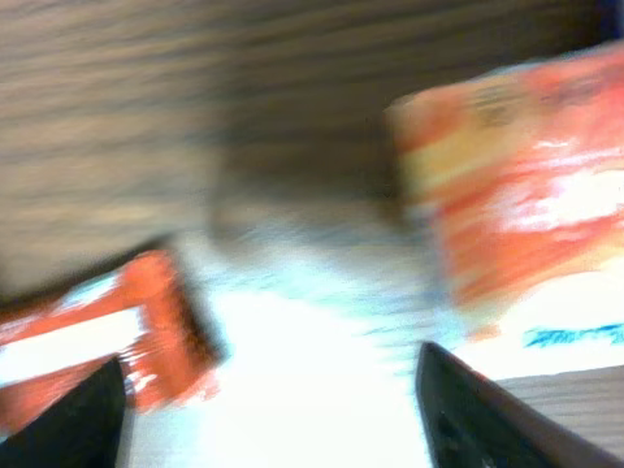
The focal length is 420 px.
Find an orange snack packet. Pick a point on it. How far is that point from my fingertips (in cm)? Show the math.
Where the fingertips would meet: at (263, 387), depth ~ 9.5 cm
Orange snack packet: at (537, 147), depth ~ 9.0 cm
Ahead = object depth - fingertip depth = 9.0 - 9.5 = -0.5 cm
Right of the fingertips ~ 5.9 cm
Down from the fingertips ~ -5.3 cm
Total distance = sqrt(ahead**2 + right**2 + down**2) = sqrt((-0.5)**2 + 5.9**2 + (-5.3)**2) = 7.9 cm
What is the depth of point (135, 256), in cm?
14.6
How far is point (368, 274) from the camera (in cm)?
13.4
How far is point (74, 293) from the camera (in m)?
0.137
